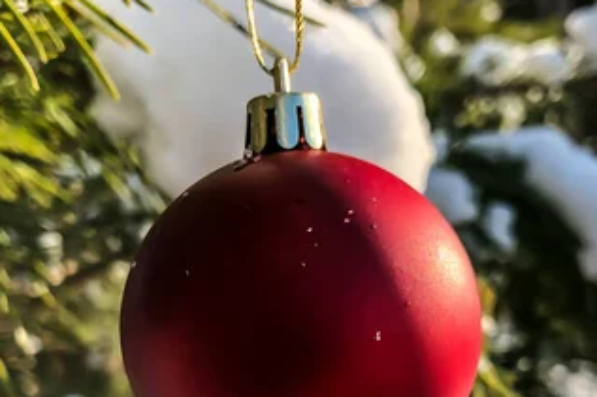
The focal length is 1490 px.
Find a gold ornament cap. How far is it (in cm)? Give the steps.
Pixel: (285, 119)
Edges: (277, 153), (287, 61)
Size in pixels = √((287 − 277)² + (153 − 61)²) = 93 px
Actual size ≈ 1.6 cm
Distance = focal length × actual size ÷ size in pixels = 1490 × 1.6 ÷ 93 = 25.6 cm
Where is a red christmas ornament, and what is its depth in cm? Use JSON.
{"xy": [302, 318], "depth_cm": 23.6}
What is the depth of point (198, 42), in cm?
36.5
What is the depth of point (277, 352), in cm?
23.7
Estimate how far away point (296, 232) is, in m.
0.238
